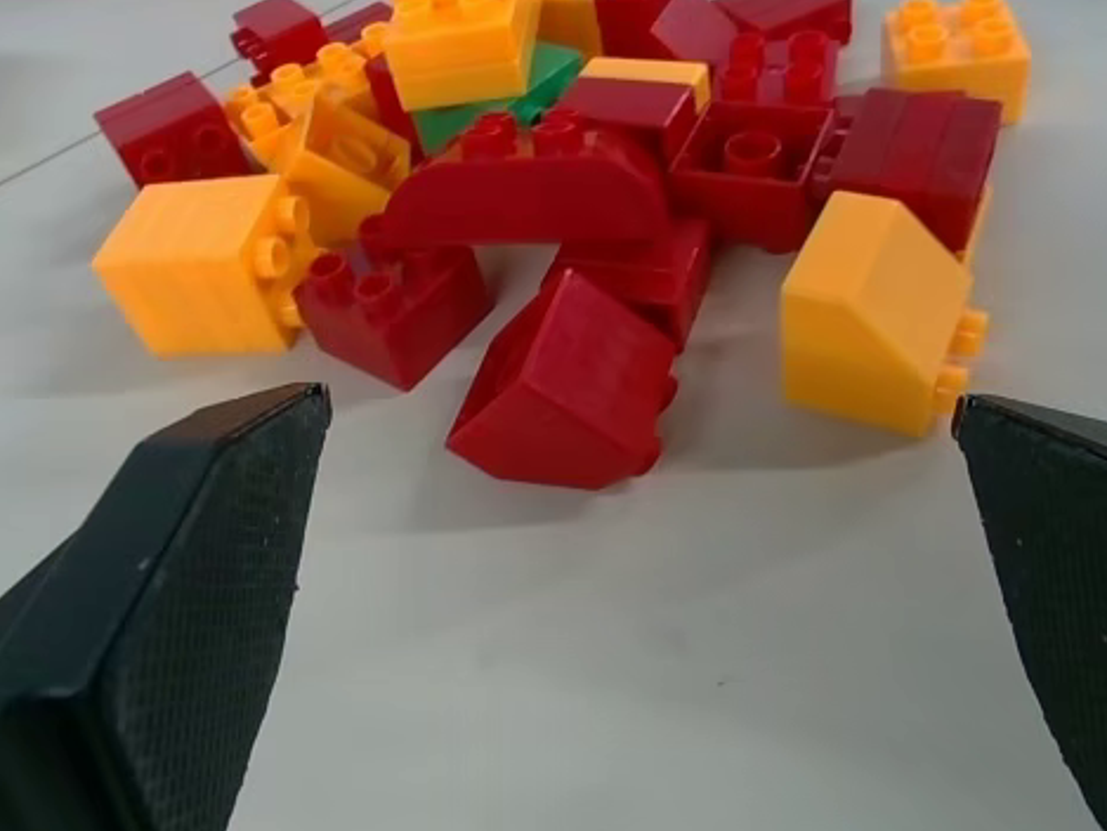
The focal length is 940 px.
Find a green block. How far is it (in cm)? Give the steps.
Location: (433, 126)
Endpoints: (424, 144), (581, 57)
Size in pixels = sqrt((581 - 424)^2 + (144 - 57)^2) = 179 px
Physical size ≈ 4.6 cm
Distance = focal length * physical size / size in pixels = 940 * 4.6 / 179 = 24.2 cm
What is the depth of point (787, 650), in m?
0.14
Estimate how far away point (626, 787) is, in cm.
12.8
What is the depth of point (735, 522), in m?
0.16
